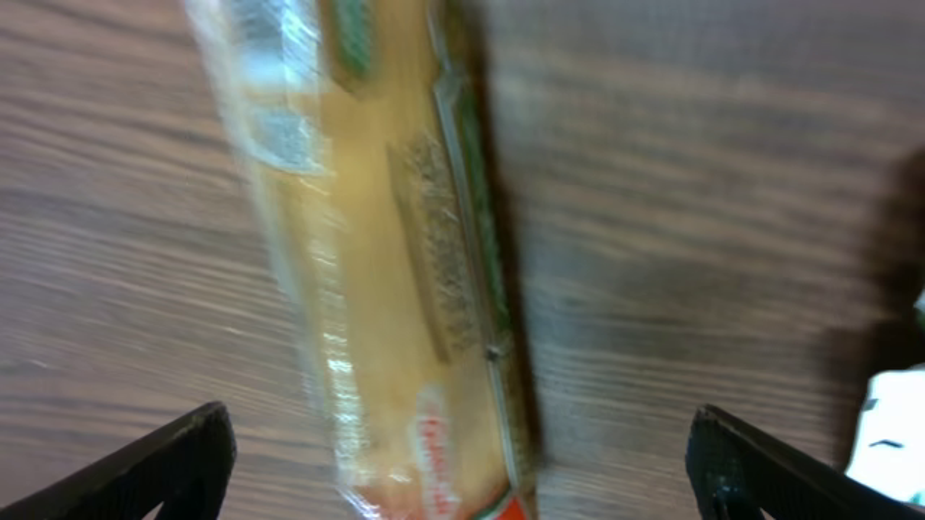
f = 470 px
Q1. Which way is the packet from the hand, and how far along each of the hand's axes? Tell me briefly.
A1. Should be 2.6 cm left, 6.3 cm up and 3.7 cm forward.

